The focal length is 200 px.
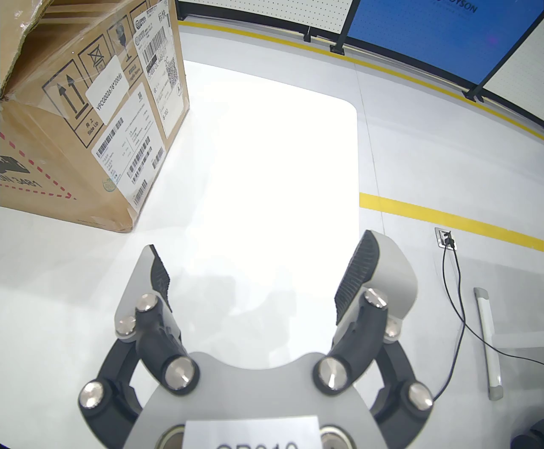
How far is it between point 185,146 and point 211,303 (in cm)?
22.1

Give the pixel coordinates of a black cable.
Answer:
[448, 242]

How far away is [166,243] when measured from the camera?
232mm

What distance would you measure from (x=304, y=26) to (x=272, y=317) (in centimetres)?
246.0

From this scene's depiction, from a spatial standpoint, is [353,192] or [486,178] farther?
[486,178]

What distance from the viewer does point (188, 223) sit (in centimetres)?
24.6

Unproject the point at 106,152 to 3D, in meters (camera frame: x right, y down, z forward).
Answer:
(-0.141, -0.061, 0.169)

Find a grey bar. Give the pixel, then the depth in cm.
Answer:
(486, 339), 84.5 cm

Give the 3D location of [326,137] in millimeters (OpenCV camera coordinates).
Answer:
(95, -144, 343)

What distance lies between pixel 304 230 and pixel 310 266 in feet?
0.152

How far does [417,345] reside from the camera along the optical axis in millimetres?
790

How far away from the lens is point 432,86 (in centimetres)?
183.7

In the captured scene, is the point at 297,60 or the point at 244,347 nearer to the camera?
the point at 244,347

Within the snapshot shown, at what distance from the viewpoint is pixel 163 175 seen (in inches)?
10.59

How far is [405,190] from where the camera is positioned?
117.7cm

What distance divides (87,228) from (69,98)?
155 millimetres

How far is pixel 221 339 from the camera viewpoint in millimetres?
200

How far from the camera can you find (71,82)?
121 millimetres

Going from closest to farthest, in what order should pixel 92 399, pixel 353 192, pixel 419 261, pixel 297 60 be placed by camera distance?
1. pixel 92 399
2. pixel 353 192
3. pixel 419 261
4. pixel 297 60
